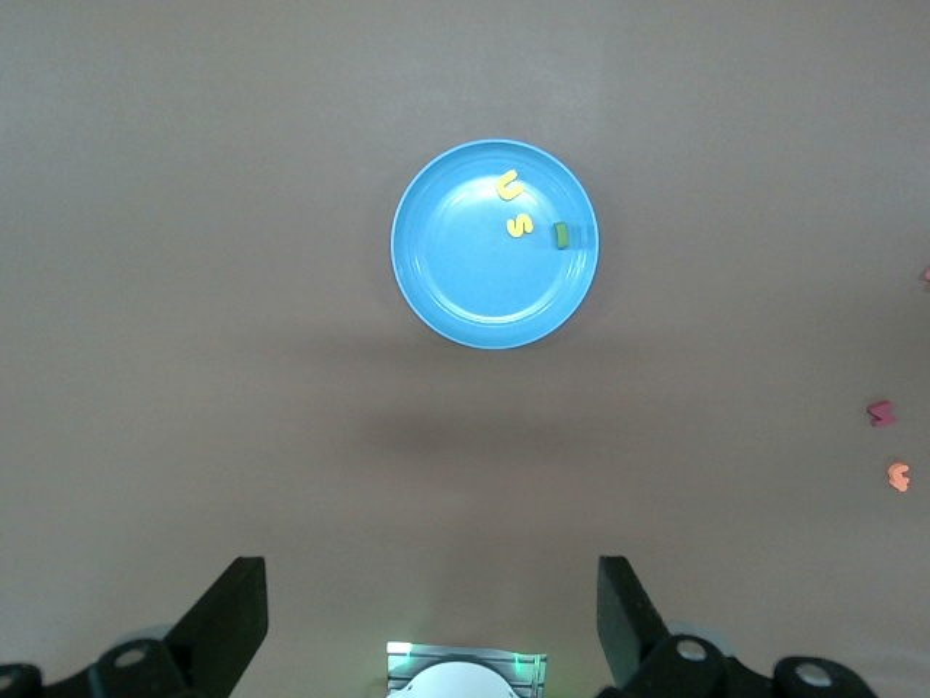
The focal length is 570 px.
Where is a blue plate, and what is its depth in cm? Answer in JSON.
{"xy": [491, 290], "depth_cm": 56.0}
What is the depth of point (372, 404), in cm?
60.1
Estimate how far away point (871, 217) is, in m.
0.543
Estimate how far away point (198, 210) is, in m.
0.553
